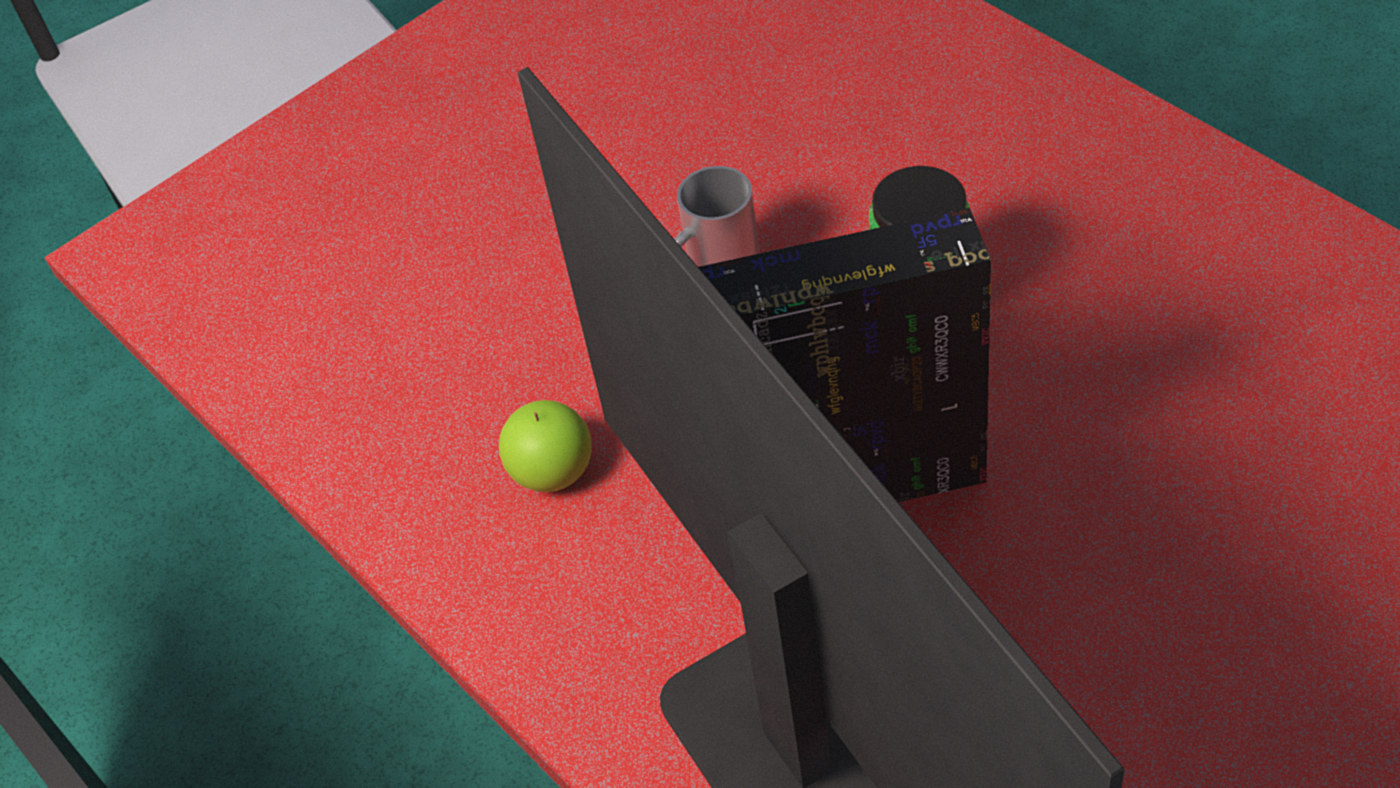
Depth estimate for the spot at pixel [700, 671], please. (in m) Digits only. 1.39
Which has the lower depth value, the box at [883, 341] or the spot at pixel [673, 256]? spot at pixel [673, 256]
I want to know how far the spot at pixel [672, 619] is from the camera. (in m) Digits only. 1.44
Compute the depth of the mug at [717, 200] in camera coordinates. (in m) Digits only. 1.62
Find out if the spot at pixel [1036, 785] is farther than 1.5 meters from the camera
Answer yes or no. no
